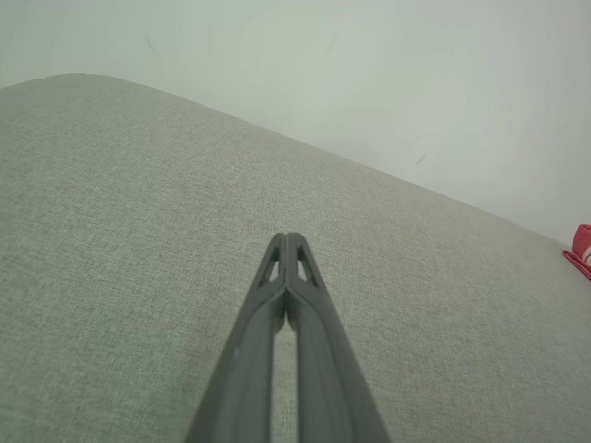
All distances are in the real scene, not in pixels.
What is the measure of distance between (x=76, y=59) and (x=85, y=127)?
0.397 m

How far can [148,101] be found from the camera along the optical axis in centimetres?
34.1

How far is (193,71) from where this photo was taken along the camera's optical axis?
52.4cm

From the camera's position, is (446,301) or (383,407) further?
(446,301)

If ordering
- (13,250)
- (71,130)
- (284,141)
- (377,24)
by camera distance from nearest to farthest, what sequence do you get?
(13,250) → (71,130) → (284,141) → (377,24)

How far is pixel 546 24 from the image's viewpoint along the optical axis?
490 mm

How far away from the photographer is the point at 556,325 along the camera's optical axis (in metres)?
0.277

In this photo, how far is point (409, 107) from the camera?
564mm

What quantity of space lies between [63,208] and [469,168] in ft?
2.245

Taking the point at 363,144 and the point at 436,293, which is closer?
the point at 436,293

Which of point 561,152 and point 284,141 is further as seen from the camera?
point 561,152

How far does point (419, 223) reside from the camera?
330 mm

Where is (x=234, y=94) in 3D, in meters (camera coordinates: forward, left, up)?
(0.548, 0.116, 0.238)

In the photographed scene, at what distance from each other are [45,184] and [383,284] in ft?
0.808

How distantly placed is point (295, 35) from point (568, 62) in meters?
0.485

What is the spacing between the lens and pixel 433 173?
0.640m

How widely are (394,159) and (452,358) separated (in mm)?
481

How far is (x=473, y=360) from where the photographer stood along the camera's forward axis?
21.0cm

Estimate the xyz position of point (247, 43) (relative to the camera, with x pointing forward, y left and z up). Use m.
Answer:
(0.502, 0.083, 0.306)

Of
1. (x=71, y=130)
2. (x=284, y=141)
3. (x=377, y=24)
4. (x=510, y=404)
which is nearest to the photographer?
(x=510, y=404)

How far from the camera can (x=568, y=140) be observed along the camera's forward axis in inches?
23.51

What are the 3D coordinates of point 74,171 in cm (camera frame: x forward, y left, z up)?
(20.6, 16.0, 3.6)

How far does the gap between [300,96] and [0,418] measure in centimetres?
55.7
